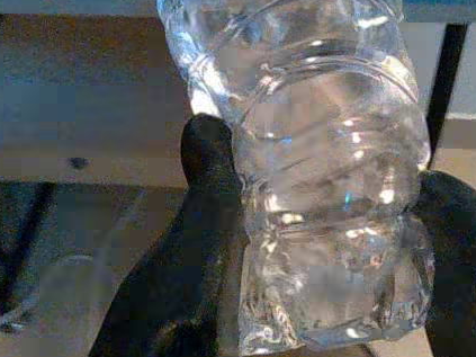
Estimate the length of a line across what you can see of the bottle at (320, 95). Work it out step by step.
Actual size ≈ 4.7 cm
Edge pixels: (207, 113), (414, 81)
Size in pixels = √((414 - 207)² + (113 - 81)²) = 209 px
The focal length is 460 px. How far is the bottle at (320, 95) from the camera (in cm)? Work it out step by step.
Depth = focal length × actual size / size in pixels = 460 × 4.7 / 209 = 10.3 cm
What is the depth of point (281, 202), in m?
0.091
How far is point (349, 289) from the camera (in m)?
0.090
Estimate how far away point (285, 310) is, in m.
0.094
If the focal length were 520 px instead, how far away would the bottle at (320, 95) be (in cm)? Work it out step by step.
Depth = focal length × actual size / size in pixels = 520 × 4.7 / 209 = 11.7 cm
